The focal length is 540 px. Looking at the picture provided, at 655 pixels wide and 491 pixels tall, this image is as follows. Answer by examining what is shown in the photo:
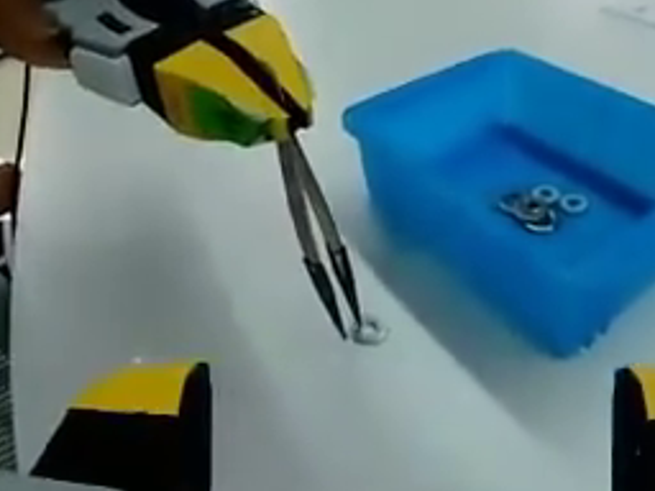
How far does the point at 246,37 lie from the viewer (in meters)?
0.17

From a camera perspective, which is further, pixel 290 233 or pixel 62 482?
pixel 290 233

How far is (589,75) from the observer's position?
0.36 m

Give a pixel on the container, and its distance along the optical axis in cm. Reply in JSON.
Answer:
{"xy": [454, 144], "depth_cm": 31.2}

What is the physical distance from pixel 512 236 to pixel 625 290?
0.05 m

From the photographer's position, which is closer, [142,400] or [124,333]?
[142,400]

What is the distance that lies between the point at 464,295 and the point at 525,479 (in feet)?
0.30

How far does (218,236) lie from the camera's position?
30.6 cm

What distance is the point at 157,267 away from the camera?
29.5 centimetres

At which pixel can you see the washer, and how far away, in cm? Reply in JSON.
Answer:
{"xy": [369, 331], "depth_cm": 23.3}

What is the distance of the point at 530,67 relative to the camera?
0.938 ft

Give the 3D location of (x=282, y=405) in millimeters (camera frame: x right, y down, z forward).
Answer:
(-19, 65, 212)

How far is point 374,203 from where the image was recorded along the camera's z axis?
0.987 feet

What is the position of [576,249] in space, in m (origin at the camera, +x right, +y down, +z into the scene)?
(0.116, 0.005, 0.234)

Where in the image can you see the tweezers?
(310, 233)

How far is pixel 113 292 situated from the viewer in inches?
11.20

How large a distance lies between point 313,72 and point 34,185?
263 mm

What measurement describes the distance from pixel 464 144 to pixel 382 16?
301 millimetres

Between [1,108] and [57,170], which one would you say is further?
[1,108]

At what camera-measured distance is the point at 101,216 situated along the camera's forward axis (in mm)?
347
